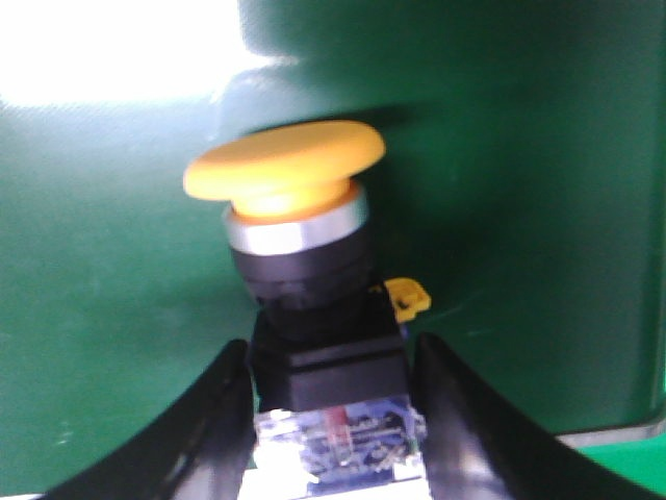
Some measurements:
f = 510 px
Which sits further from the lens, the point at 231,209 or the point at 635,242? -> the point at 635,242
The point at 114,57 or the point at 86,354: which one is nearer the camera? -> the point at 114,57
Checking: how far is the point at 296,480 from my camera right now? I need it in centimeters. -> 10.8 centimeters
